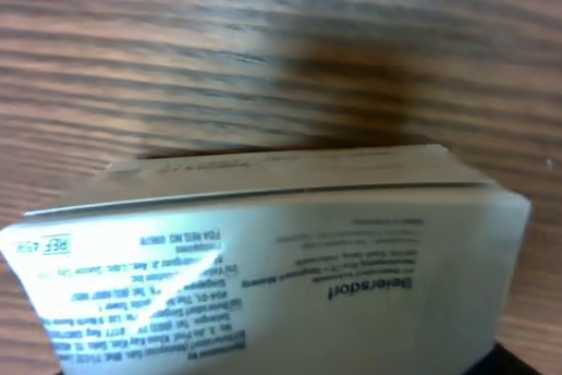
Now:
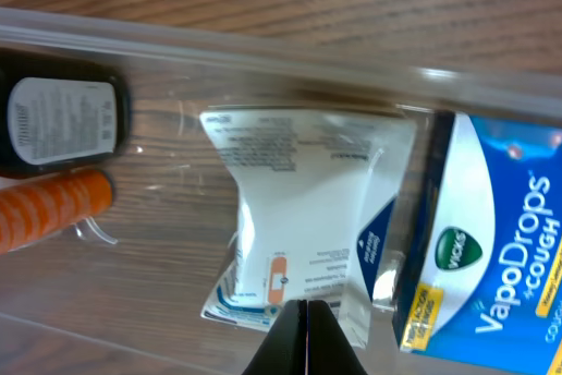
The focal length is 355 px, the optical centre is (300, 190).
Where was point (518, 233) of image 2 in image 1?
out of view
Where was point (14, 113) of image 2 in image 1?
out of view
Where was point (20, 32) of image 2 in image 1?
out of view
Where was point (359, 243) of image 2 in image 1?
out of view
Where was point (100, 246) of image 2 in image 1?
out of view
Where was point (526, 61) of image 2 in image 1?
out of view
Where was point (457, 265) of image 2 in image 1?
out of view
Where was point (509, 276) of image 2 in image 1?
out of view
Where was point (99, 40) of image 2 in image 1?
out of view
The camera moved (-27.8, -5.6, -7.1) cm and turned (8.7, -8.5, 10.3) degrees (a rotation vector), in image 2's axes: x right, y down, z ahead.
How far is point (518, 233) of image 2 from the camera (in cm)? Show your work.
Match in image 1: out of view, so can't triangulate
Depth by eye ≈ 14.5 cm
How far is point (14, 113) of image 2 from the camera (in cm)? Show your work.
Match in image 1: out of view, so can't triangulate
Depth by eye ≈ 13.1 cm
